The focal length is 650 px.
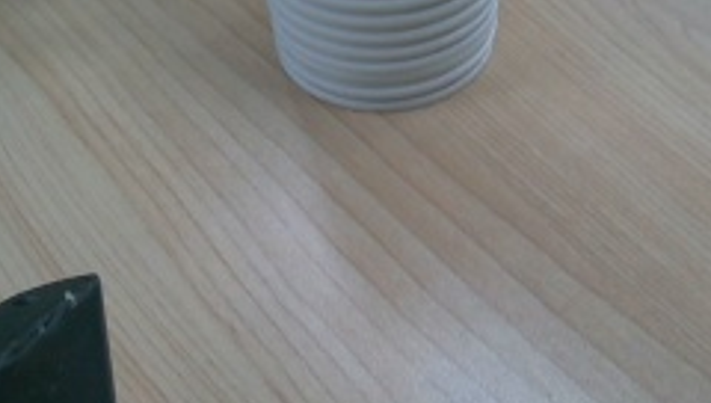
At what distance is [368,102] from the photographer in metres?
0.201

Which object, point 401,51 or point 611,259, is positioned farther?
point 401,51

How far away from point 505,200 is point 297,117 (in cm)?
7.0

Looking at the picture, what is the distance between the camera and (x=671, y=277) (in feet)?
0.529

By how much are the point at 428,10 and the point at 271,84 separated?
0.061 meters

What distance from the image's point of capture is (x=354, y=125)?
201 mm

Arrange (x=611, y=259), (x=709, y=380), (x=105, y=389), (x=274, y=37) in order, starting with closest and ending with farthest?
(x=105, y=389), (x=709, y=380), (x=611, y=259), (x=274, y=37)

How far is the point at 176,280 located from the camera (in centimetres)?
17.2

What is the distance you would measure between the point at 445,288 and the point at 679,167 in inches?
3.06

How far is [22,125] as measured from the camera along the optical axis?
21.2 cm

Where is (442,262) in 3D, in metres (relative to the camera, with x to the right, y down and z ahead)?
(0.023, 0.016, 0.169)

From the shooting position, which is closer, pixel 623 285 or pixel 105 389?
pixel 105 389

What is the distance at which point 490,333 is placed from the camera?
15.6 cm

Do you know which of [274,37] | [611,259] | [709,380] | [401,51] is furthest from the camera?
[274,37]

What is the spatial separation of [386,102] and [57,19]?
0.435ft

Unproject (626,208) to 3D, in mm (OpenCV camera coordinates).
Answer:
(74, 2, 175)

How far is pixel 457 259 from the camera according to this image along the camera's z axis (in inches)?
6.65

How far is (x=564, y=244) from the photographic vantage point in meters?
0.169

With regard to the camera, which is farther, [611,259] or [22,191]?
[22,191]

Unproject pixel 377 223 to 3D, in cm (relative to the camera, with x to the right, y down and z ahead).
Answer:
(0.6, 0.6, 17.8)

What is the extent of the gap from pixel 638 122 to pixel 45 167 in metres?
0.180

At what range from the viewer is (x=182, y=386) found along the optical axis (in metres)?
0.153

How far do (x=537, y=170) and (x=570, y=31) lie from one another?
0.063 meters
